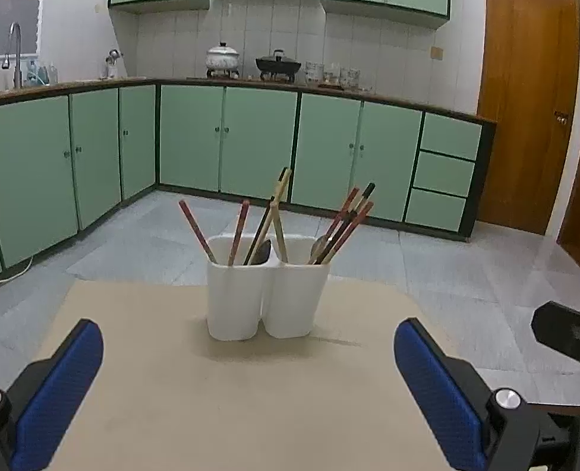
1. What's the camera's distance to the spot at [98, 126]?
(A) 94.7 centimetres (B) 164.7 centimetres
(B) 164.7 centimetres
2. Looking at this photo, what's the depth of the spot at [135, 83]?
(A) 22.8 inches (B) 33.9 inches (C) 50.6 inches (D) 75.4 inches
(D) 75.4 inches
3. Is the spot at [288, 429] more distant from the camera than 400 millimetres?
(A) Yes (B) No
(B) No
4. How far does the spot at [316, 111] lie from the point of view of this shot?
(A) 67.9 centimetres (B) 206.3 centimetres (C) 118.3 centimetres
(B) 206.3 centimetres
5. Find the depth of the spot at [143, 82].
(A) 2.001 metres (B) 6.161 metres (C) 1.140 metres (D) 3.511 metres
(A) 2.001 metres
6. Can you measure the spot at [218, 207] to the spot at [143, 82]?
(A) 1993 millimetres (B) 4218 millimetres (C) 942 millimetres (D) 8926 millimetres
(C) 942 millimetres
